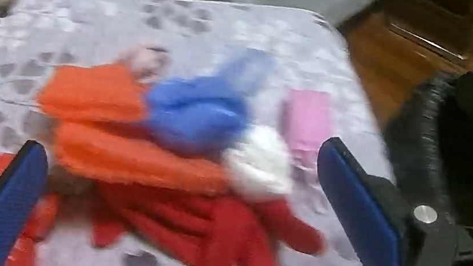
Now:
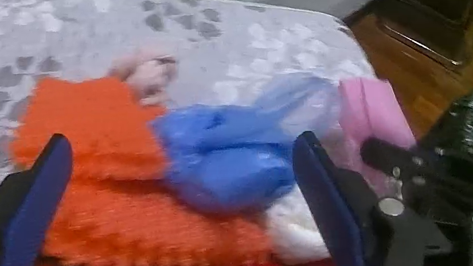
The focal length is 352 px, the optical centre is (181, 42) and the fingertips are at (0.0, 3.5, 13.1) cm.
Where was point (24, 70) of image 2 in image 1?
[47, 62]
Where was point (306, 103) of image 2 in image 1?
[248, 65]
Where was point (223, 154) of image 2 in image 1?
[189, 109]
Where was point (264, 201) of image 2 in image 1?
[220, 143]
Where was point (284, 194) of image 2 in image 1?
[236, 139]
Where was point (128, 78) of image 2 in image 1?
[128, 64]
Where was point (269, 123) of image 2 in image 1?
[222, 85]
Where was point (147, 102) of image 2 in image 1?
[143, 81]
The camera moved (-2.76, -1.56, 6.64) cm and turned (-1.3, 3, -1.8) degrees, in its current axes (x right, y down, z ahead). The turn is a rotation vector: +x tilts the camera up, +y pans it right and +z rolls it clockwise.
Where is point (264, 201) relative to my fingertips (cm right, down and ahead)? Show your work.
Same point in image 1: (220, 143)
Lens distortion: too large to triangulate
Depth by eye ~ 14.7 cm
Right of the camera ~ 3.8 cm
Down from the camera ~ 7.3 cm
From the fingertips = (right, down, depth) - fingertips = (3.8, 7.3, 14.7) - (0.0, 3.5, 13.1) = (3.8, 3.8, 1.6) cm
If I closed now, would that point be between the fingertips? no
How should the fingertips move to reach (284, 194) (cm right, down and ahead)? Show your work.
Same point in image 1: (236, 139)
Lens distortion: too large to triangulate
Depth by eye ~ 15.1 cm
Right of the camera ~ 4.9 cm
Down from the camera ~ 7.2 cm
From the fingertips = (right, down, depth) - fingertips = (4.9, 7.2, 15.1) - (0.0, 3.5, 13.1) = (4.9, 3.7, 2.0) cm
If I closed now, would that point be between the fingertips? no
